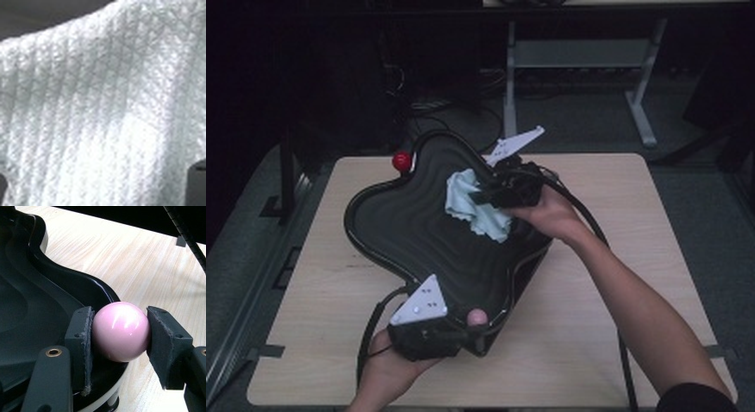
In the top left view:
Which is the more distant of the spot at pixel (198, 167) and the white cloth at (182, 107)? the white cloth at (182, 107)
Tell me the distance from the viewpoint to the spot at pixel (155, 138). 12.3cm
Would you say the spot at pixel (202, 90) lies more than 5cm from where the camera is? Yes or no? yes
Please tell me the depth of the spot at pixel (200, 53) as seen from the camera. 12.2cm
how far apart the spot at pixel (196, 57) and the white cloth at (182, 107) 1.4cm
